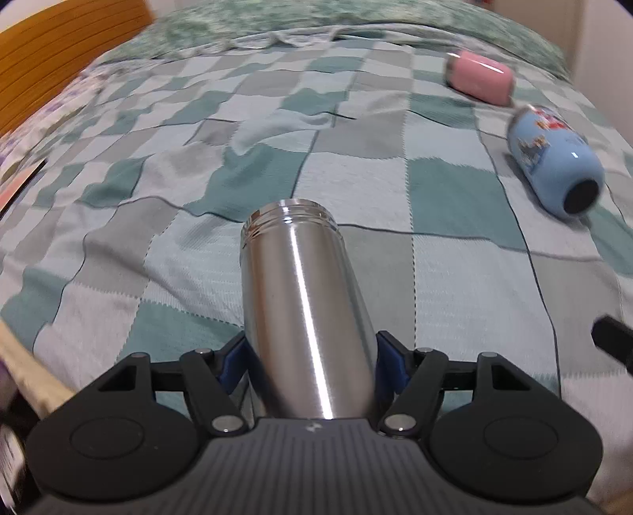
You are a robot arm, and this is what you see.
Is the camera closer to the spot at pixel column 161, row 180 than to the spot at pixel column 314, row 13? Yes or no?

yes

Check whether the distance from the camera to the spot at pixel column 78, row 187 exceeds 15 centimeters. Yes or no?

yes

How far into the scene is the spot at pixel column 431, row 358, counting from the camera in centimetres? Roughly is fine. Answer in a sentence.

The camera is separated from the spot at pixel column 431, row 358 by 9 centimeters.

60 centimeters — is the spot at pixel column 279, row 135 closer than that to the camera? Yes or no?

yes

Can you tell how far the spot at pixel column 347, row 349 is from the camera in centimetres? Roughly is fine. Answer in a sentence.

The camera is separated from the spot at pixel column 347, row 349 by 11 centimeters.

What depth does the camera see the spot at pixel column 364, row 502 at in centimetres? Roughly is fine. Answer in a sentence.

The spot at pixel column 364, row 502 lies at roughly 4 centimeters from the camera.

